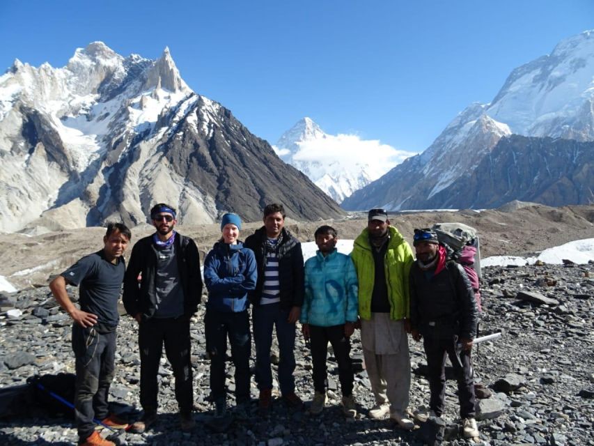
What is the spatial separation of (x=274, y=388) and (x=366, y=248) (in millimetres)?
2669

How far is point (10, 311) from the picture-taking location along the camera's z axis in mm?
9750

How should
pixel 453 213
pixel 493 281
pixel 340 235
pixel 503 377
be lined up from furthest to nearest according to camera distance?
pixel 453 213
pixel 340 235
pixel 493 281
pixel 503 377

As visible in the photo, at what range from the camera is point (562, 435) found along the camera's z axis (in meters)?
4.25

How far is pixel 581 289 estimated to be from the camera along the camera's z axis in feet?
38.8

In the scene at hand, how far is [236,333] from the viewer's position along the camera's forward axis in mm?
4641

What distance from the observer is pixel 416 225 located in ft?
156

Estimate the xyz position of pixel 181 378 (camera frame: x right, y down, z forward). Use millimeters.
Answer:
(-1363, 1827, 4484)

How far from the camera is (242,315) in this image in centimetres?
468

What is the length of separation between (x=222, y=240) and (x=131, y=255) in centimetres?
105

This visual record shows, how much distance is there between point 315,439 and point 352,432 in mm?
448

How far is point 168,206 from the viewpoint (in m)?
4.51

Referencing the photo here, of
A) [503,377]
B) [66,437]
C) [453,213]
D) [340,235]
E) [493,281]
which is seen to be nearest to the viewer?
[66,437]

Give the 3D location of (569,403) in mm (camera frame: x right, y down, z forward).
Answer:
(3661, 2420, 5113)

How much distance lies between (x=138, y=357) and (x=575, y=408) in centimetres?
671

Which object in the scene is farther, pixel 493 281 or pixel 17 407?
pixel 493 281

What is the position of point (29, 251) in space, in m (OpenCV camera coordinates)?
(-26.89, 2.84, 38.25)

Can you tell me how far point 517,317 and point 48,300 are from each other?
12602mm

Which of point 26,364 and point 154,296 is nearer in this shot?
point 154,296

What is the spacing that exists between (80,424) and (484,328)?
27.3ft

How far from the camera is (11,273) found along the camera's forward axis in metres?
30.5

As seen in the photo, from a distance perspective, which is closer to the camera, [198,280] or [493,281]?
[198,280]

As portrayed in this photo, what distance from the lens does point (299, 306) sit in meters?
4.77
